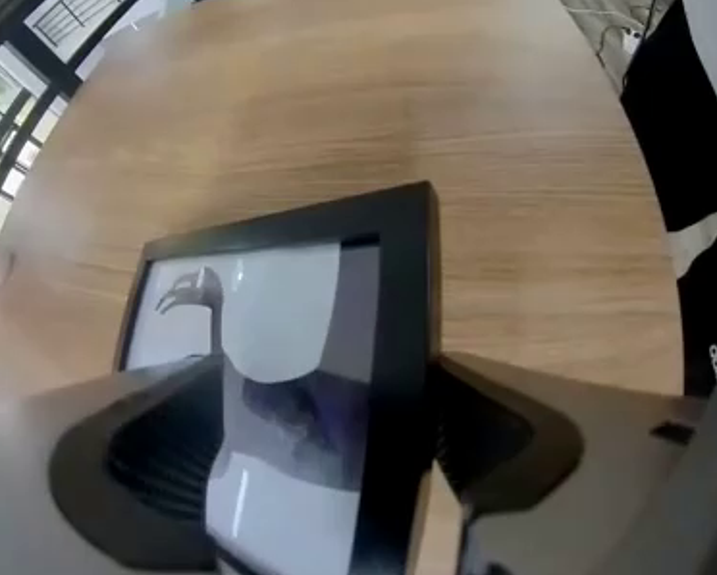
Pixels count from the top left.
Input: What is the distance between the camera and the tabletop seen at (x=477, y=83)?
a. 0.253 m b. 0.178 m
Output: b
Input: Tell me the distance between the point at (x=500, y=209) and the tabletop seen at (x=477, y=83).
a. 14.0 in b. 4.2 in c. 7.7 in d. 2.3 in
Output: b
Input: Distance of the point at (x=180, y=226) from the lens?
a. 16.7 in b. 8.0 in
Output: b
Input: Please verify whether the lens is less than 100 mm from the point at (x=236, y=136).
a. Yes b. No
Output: b
